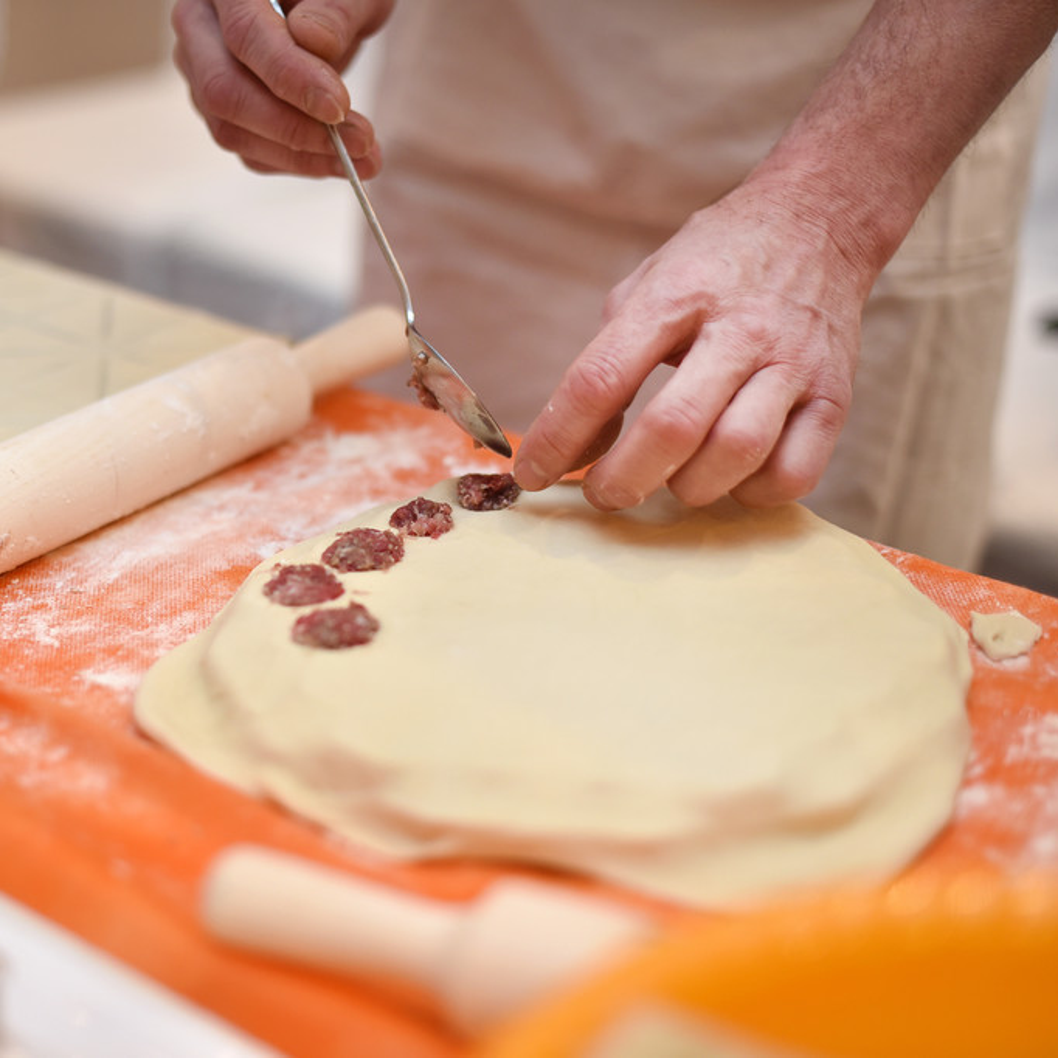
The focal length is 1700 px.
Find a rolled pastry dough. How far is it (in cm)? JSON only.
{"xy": [601, 698], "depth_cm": 70.8}
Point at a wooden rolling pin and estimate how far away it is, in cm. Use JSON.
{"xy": [16, 498], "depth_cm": 84.0}
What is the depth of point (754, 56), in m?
1.110
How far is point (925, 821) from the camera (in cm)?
68.3
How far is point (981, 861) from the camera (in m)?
0.680
